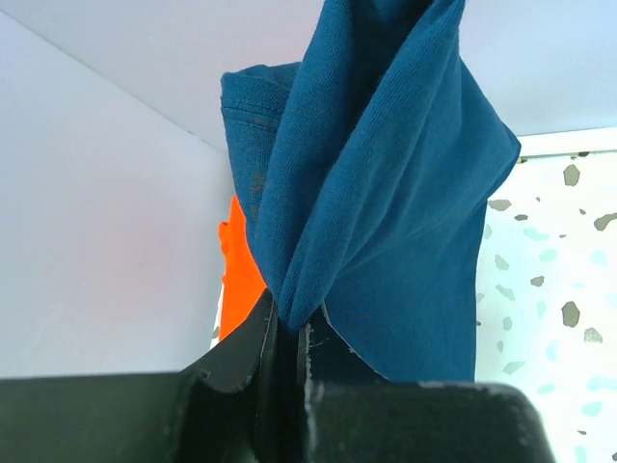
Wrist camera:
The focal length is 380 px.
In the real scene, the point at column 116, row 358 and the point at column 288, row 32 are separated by 37.1 centimeters, point to point.
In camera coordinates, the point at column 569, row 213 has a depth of 31.5 centimeters.
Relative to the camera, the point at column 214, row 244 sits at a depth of 52.4 centimeters.
